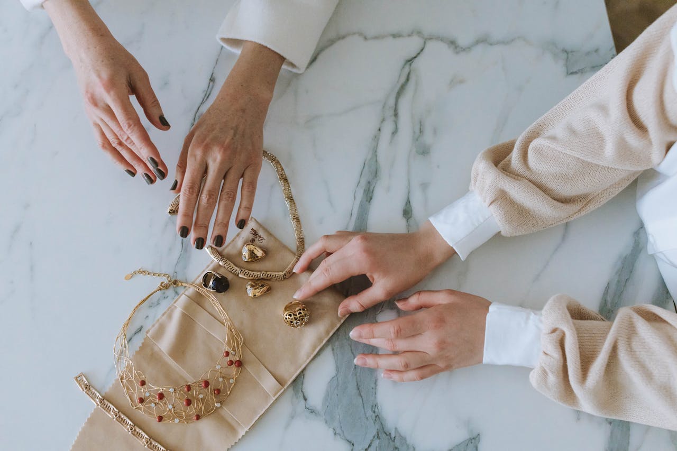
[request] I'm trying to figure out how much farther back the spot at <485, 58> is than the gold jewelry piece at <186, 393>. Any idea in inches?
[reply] 4.4 inches.
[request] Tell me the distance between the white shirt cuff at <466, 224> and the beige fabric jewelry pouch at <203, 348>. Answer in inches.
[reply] 11.6 inches.
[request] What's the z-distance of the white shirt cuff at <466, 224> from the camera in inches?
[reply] 28.2 inches.
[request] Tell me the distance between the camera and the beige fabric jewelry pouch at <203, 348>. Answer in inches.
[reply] 28.2 inches.
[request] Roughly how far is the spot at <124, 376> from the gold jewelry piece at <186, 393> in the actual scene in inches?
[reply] 2.6 inches.
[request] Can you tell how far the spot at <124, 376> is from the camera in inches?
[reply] 27.9 inches.
